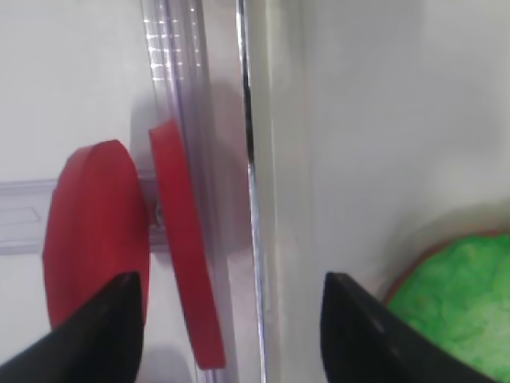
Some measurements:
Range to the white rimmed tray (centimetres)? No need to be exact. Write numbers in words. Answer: eighteen centimetres
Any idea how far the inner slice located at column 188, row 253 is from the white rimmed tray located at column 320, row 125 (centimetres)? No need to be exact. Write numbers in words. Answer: nine centimetres
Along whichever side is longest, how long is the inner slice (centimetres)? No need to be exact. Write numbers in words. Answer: seven centimetres
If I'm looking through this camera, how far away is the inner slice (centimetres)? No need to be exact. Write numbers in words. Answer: eleven centimetres
